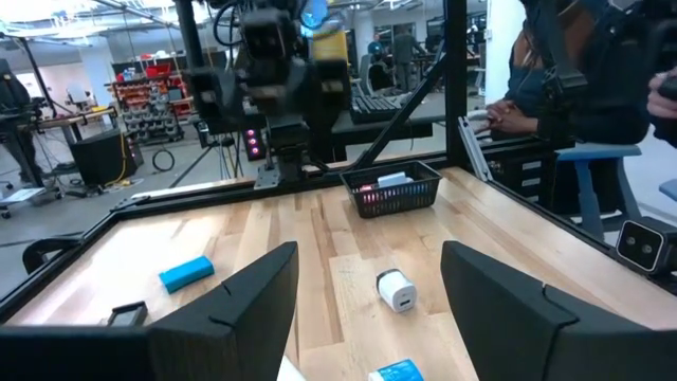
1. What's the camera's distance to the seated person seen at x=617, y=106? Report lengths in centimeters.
73.4 centimeters or so.
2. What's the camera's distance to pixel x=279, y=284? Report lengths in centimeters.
8.2 centimeters or so.
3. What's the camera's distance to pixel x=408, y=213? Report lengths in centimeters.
56.7 centimeters or so.
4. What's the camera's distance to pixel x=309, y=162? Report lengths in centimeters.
76.1 centimeters or so.
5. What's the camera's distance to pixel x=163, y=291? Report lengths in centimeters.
43.9 centimeters or so.
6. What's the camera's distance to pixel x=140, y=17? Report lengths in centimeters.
387.8 centimeters or so.
